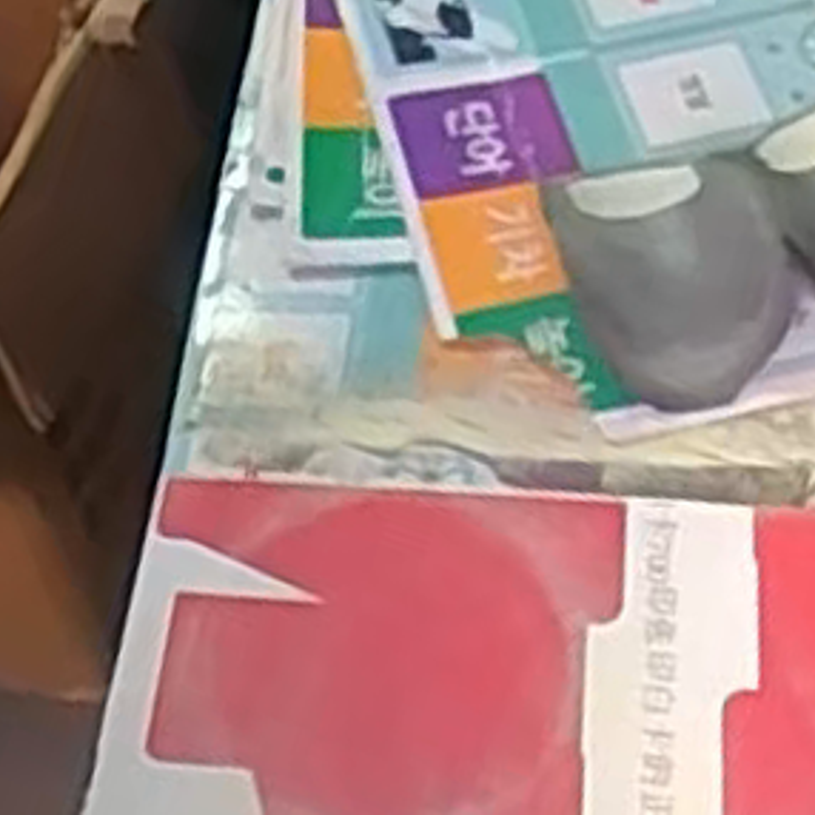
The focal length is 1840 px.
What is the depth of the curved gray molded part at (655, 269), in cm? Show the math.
Edges: (644, 167), (716, 407)
True size ≈ 11.9 cm
Size in pixels = sqrt((716 - 644)^2 + (407 - 167)^2) = 251 px
Distance from the camera = focal length * true size / size in pixels = 1840 * 11.9 / 251 = 87.2 cm
